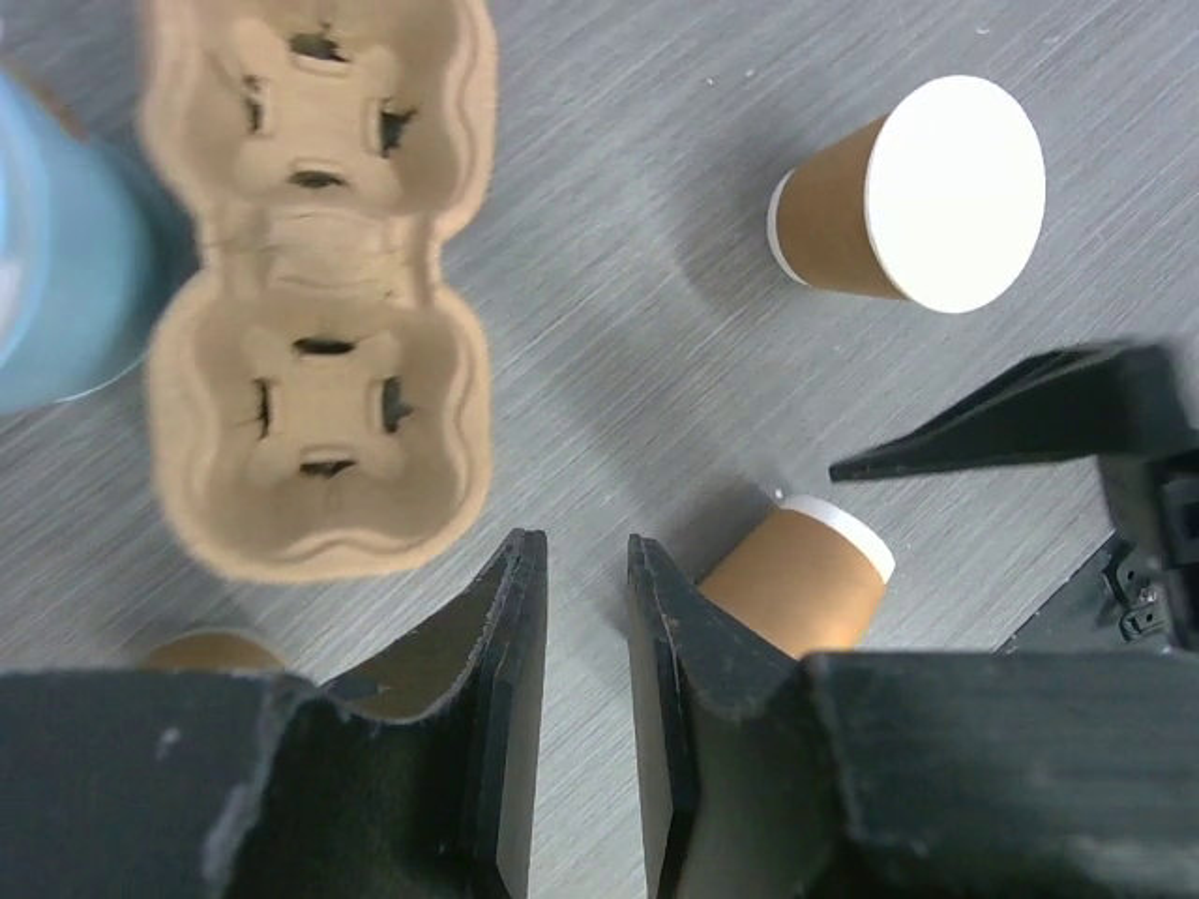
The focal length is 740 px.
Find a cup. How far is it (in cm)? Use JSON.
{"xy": [922, 210], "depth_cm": 27.8}
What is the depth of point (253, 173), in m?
0.251
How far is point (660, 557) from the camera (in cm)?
12.2
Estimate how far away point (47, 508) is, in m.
0.278
